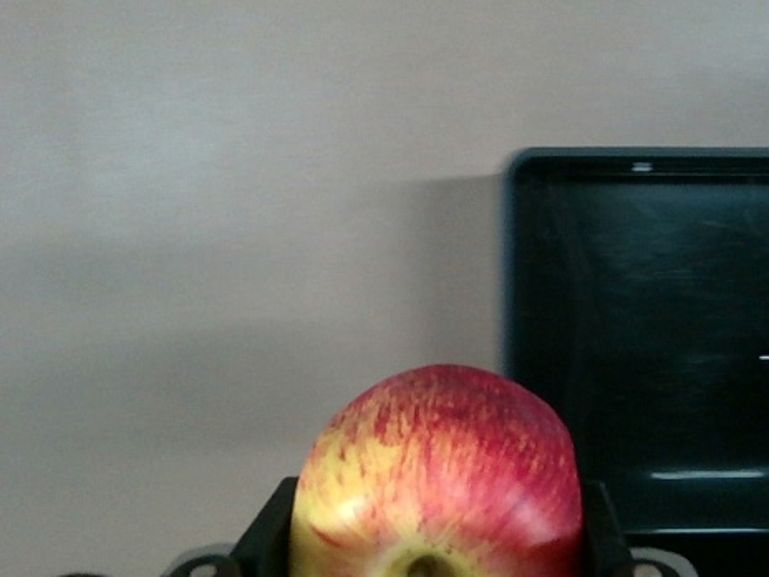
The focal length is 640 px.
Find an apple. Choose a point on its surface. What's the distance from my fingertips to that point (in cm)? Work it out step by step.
Where the fingertips would meet: at (442, 530), depth ≈ 16.4 cm
Apple: at (435, 529), depth ≈ 12.5 cm
Forward = object depth − fingertip depth = 12.5 − 16.4 = -3.9 cm
Right of the fingertips ≈ 0.1 cm
Down from the fingertips ≈ -1.5 cm
Distance = √(forward² + right² + down²) = √((-3.9)² + 0.1² + (-1.5)²) = 4.2 cm
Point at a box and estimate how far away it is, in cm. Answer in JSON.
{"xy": [763, 334], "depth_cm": 37.4}
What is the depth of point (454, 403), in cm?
14.1
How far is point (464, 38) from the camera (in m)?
0.346
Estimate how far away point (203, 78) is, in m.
0.352
